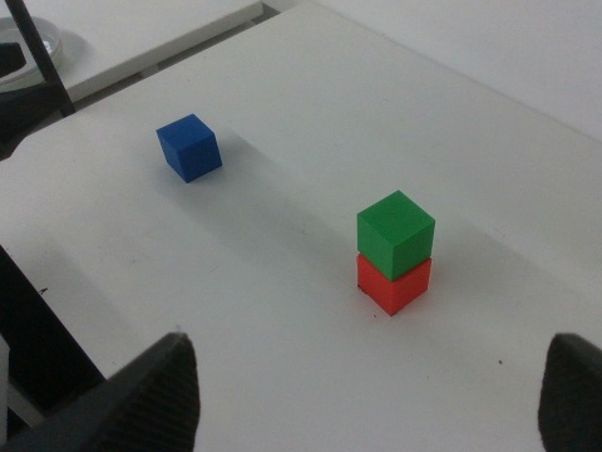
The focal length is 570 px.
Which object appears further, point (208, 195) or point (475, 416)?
point (208, 195)

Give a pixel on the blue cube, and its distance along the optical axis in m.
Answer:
(190, 147), 0.659 m

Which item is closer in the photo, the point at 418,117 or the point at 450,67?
the point at 418,117

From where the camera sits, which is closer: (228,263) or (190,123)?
(228,263)

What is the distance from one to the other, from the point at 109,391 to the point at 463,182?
2.000 feet

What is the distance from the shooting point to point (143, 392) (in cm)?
9.2

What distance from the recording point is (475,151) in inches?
27.07

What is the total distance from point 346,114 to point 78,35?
0.463 meters

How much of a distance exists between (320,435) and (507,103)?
50.0 centimetres

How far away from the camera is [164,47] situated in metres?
0.891

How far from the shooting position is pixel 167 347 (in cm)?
10.7

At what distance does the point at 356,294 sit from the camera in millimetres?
565

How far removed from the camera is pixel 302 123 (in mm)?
743

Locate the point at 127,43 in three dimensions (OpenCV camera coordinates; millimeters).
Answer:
(-264, -279, 891)

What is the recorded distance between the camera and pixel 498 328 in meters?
0.528

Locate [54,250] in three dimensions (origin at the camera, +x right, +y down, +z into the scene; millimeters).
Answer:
(-266, 26, 636)

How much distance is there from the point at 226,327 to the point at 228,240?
0.108 m

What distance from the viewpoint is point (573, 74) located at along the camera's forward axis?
25.67 inches
